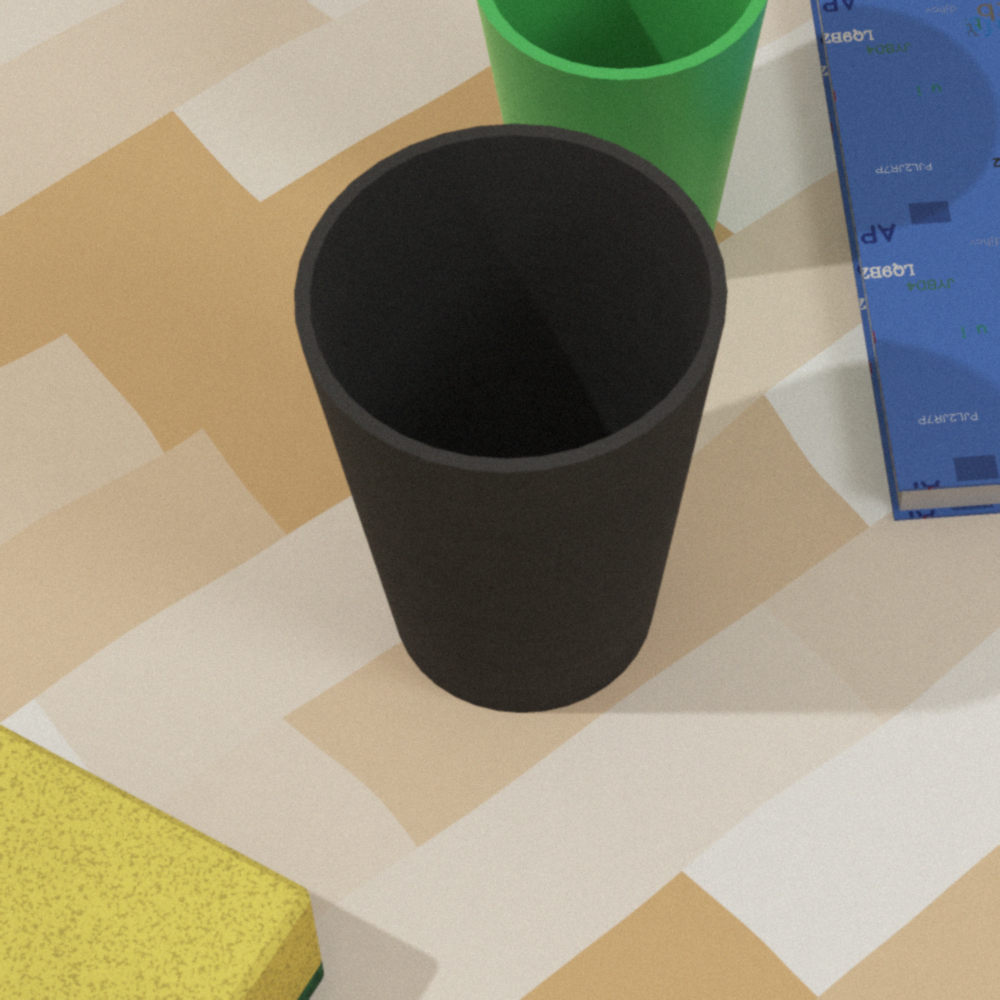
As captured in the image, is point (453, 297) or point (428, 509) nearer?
point (428, 509)

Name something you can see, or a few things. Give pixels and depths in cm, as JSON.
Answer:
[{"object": "cup", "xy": [509, 357], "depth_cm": 65.0}]

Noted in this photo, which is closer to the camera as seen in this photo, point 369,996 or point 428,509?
point 428,509

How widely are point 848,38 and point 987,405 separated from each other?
0.112 metres

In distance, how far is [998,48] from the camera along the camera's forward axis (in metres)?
0.739

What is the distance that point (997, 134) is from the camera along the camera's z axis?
0.725 meters

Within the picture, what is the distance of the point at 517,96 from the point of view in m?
0.664

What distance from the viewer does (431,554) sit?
1.958 ft

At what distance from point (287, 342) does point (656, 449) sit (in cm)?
16.5

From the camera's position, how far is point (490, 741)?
2.148ft

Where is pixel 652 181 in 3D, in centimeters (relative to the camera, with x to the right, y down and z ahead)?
(3.0, -6.2, 59.3)

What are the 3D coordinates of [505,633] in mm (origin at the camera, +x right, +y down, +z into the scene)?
(1, 27, 621)

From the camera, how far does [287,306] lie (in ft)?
2.360

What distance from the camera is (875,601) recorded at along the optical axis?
0.671 meters

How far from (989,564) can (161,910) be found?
8.00 inches

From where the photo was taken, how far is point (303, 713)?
66.0 cm

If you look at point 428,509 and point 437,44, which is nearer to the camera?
point 428,509

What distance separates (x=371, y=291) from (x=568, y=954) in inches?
5.58
